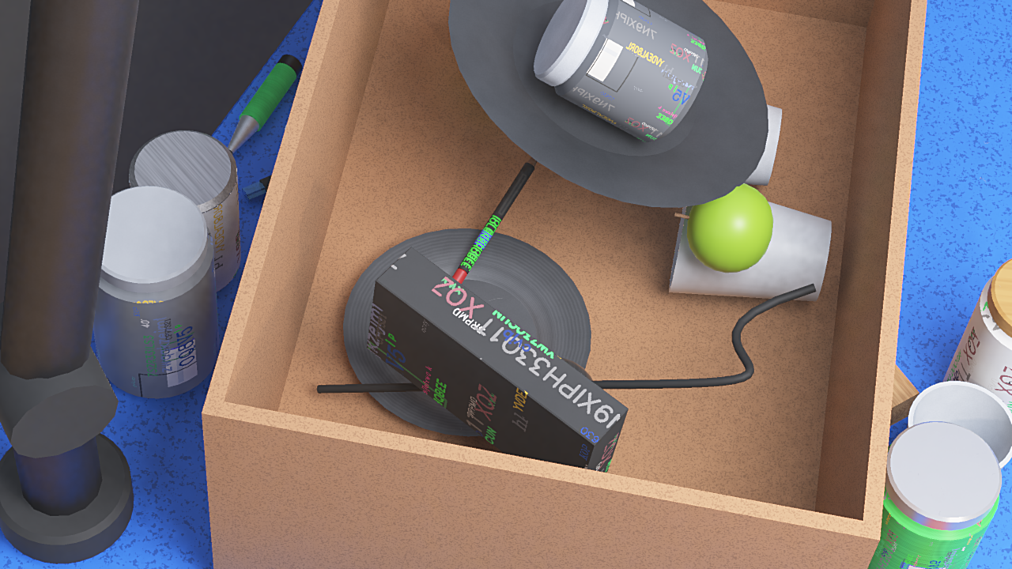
In this image, the depth of the plate at [594, 143] is roughly 1.53 metres.
The distance separating the plate at [594, 143] and the box at [489, 369] is roughly 0.19 metres.
Relative to the camera, the jar at [936, 498] sits at a depth of 1.40 metres.
